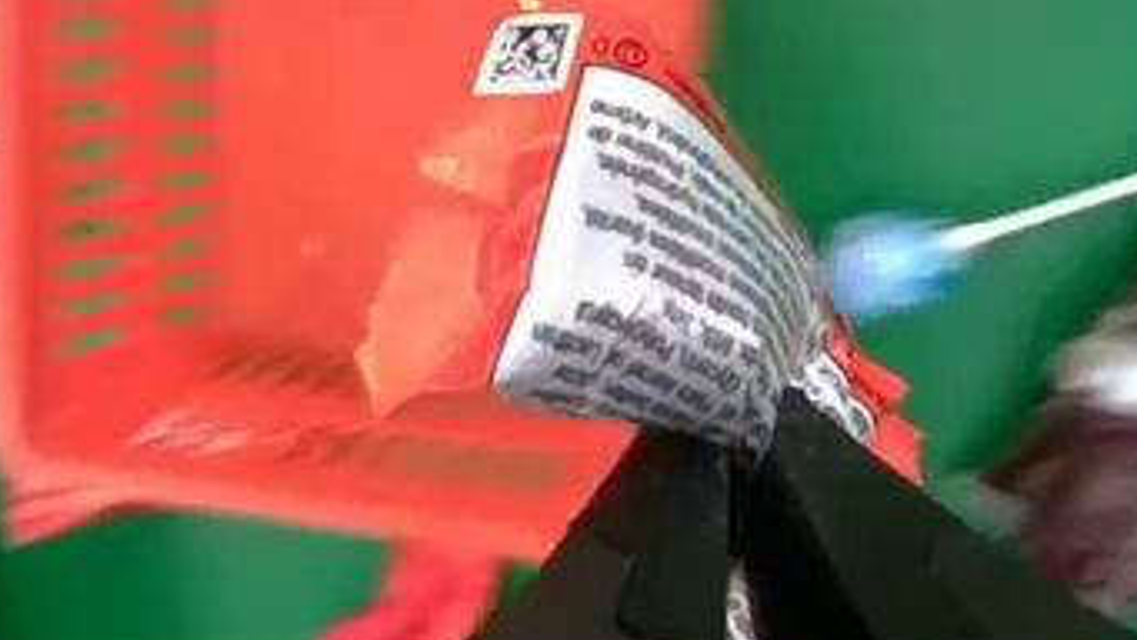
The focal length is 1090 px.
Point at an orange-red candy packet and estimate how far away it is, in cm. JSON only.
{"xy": [601, 291], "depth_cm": 8.3}
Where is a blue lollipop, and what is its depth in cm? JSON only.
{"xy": [898, 255], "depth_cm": 19.4}
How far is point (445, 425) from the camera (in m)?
0.203
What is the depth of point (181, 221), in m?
0.216
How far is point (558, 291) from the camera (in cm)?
8.2
